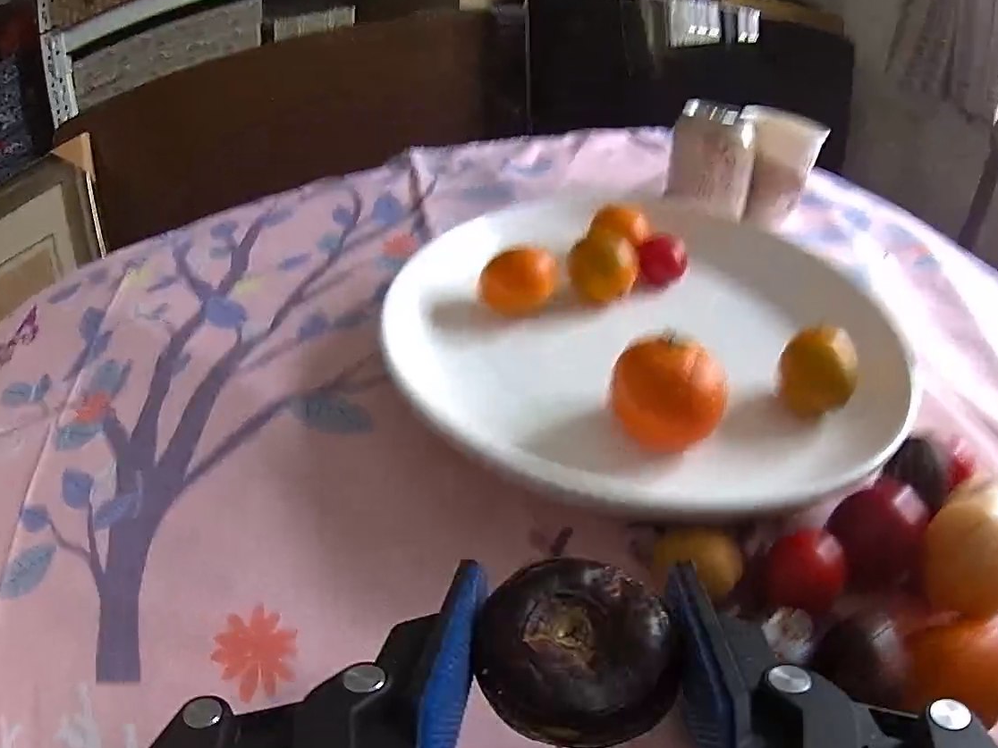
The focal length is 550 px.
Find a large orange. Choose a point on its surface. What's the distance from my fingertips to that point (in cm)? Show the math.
Where the fingertips would meet: at (573, 583), depth ≈ 13.1 cm
Large orange: at (669, 386), depth ≈ 19.3 cm
Forward = object depth - fingertip depth = 19.3 - 13.1 = 6.2 cm
Right of the fingertips ≈ 3.4 cm
Down from the fingertips ≈ -5.4 cm
Total distance = √(forward² + right² + down²) = √(6.2² + 3.4² + (-5.4)²) = 8.9 cm
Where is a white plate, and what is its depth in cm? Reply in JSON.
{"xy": [510, 390], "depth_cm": 23.8}
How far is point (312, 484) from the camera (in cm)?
20.0
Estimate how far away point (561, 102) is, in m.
0.940
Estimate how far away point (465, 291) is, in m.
0.275
